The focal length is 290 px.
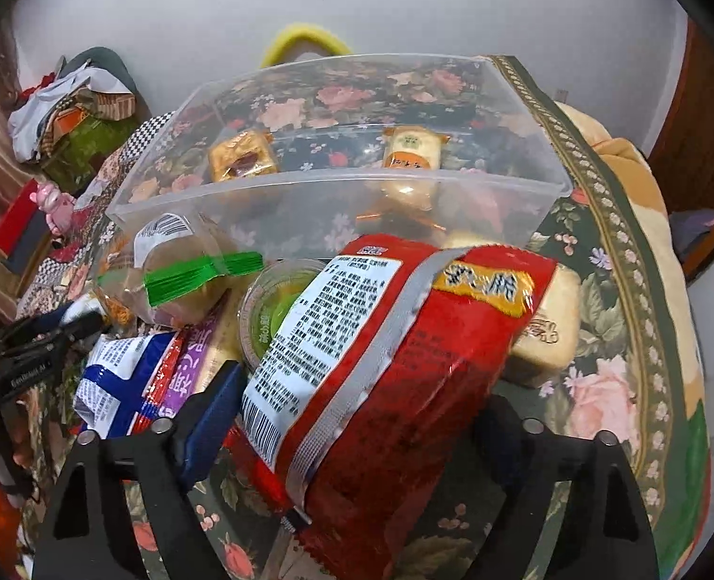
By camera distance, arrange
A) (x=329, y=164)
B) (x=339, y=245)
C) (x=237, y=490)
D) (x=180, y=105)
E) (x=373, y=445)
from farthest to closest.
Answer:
(x=180, y=105) → (x=329, y=164) → (x=339, y=245) → (x=237, y=490) → (x=373, y=445)

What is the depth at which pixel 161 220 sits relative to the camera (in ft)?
0.347

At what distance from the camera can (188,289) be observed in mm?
97

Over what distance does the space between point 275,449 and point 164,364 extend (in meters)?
0.085

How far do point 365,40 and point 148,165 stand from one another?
1.224m

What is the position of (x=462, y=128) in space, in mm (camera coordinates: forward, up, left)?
(227, 148, -98)

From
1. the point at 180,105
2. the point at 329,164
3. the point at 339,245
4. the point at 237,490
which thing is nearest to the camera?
the point at 237,490

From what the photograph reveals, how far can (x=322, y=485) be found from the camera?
2.59 inches

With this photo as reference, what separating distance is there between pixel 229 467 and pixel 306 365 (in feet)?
0.274

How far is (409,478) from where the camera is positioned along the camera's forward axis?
65 mm

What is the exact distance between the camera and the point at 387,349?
0.251 ft

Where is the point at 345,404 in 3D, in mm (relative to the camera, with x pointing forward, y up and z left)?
(73, -30, 3)

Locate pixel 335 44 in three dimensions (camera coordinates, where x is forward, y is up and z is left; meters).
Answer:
(0.903, 1.026, 0.077)

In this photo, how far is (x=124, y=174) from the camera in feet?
2.018

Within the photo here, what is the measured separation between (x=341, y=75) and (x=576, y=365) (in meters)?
0.259

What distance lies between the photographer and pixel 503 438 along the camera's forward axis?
69 mm

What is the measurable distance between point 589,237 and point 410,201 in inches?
5.87

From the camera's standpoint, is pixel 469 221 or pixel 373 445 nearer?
pixel 373 445

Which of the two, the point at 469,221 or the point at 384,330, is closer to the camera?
the point at 384,330

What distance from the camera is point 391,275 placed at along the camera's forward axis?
9.1cm

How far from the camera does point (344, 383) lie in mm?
77

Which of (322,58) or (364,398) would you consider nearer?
(364,398)
